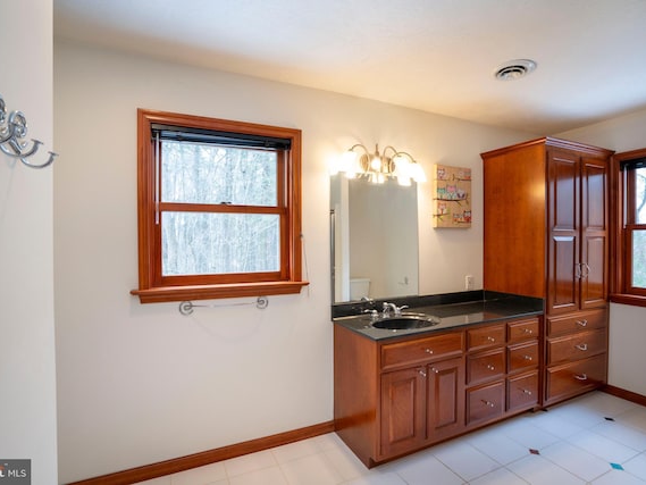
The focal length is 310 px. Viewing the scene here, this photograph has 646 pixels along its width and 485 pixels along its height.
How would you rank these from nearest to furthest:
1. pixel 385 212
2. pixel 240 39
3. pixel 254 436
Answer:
pixel 240 39
pixel 254 436
pixel 385 212

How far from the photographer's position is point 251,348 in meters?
2.03

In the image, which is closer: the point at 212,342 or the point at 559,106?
the point at 212,342

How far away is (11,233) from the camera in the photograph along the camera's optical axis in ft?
2.27

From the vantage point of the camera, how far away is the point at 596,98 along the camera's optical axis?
97.3 inches

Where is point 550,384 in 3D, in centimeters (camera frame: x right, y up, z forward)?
(182, -114, 254)

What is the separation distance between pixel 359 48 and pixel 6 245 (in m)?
1.80

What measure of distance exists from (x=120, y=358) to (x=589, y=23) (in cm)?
305

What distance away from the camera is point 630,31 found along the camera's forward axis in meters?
1.66

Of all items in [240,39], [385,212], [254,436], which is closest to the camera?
[240,39]

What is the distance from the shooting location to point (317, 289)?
2.24m

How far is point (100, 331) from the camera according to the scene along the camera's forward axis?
1.69m

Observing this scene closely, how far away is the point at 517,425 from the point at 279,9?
3112 millimetres

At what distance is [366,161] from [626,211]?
8.09ft

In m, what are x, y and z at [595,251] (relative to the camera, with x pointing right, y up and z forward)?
(2.40, -0.08, 2.79)

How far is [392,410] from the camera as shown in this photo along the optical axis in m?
1.87

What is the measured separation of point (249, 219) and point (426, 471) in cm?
191

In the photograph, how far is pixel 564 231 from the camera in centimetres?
257

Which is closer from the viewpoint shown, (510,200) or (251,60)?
(251,60)

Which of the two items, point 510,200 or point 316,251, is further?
point 510,200

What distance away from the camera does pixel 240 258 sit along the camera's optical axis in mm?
2078

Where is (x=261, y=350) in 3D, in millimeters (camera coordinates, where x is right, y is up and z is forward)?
(-413, -721, 2063)

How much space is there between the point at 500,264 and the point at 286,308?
1975 mm
